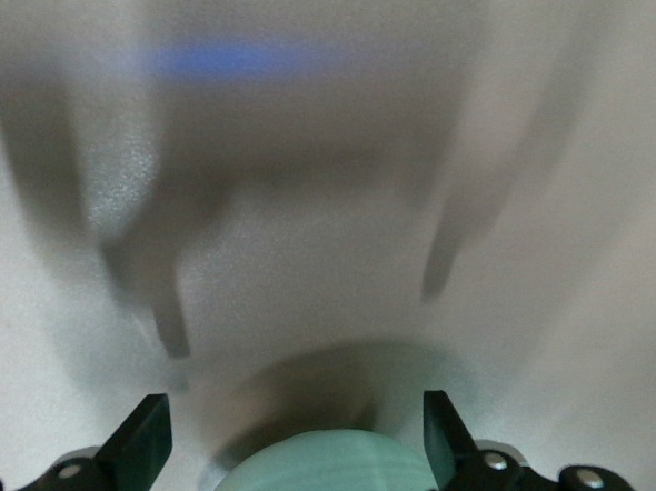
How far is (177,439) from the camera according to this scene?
18.5cm

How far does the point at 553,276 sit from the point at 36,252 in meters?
0.181

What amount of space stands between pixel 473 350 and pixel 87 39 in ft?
0.585

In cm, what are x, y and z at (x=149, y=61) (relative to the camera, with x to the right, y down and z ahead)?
(-4.1, -4.2, 9.7)

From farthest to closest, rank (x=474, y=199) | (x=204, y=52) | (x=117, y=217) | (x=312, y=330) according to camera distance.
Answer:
1. (x=312, y=330)
2. (x=474, y=199)
3. (x=117, y=217)
4. (x=204, y=52)

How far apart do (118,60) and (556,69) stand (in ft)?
0.375

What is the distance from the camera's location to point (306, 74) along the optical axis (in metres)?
0.106

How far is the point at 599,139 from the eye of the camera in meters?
0.137

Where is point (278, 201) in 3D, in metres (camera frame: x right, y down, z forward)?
(-0.014, -0.013, 0.126)

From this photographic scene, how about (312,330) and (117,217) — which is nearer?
(117,217)

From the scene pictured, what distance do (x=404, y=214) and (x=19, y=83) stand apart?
107mm

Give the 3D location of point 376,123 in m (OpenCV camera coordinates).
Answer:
(0.013, -0.034, 0.118)

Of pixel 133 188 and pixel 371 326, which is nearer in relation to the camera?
pixel 133 188

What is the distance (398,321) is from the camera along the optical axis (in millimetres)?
169

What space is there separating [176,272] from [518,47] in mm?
117

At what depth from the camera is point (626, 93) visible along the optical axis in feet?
0.422

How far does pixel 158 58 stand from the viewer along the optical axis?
3.83 inches

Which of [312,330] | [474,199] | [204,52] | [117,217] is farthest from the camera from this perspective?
[312,330]

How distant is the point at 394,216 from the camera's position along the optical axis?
0.138 meters

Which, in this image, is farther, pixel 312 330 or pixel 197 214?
pixel 312 330

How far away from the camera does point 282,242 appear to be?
0.444ft

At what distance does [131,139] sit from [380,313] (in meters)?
0.104

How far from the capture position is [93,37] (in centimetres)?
9.2
